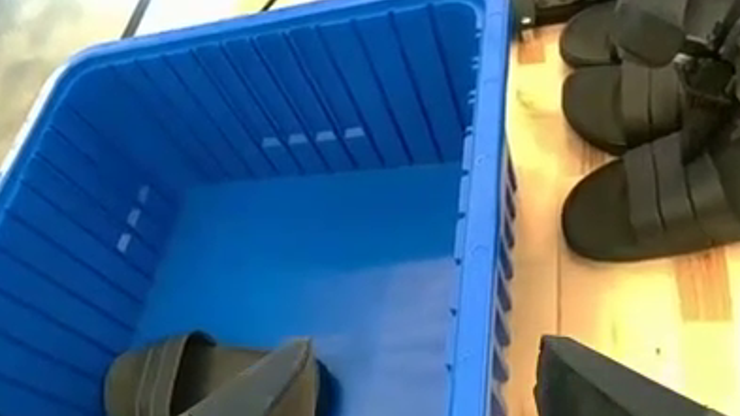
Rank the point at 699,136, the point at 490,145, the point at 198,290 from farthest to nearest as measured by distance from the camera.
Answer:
the point at 198,290 > the point at 699,136 > the point at 490,145

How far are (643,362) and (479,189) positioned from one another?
22.4 cm

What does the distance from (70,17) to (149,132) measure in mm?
2701

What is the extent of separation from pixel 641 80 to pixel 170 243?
20.53 inches

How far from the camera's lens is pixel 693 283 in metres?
0.487

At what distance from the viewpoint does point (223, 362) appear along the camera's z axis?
0.551 m

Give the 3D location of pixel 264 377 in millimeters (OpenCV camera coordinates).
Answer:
(-15, 24, 84)

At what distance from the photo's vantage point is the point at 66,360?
0.565m

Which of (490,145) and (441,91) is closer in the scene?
(490,145)

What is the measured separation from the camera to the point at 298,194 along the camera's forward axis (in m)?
0.682

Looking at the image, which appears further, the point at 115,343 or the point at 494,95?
the point at 115,343

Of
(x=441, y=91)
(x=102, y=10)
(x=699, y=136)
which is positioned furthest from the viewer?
(x=102, y=10)

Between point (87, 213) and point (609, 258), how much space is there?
19.53 inches

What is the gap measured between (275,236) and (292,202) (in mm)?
44

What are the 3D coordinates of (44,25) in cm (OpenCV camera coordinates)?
(-156.9, -87.5, 300.3)

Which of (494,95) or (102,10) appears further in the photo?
(102,10)

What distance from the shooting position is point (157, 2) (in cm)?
276.5

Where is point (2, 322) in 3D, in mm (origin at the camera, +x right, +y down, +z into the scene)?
(-313, 98, 511)

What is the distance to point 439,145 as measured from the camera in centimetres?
61.7

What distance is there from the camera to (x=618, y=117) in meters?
0.572

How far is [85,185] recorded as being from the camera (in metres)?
0.615

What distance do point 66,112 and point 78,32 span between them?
8.445 ft

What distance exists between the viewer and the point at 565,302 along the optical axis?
513mm
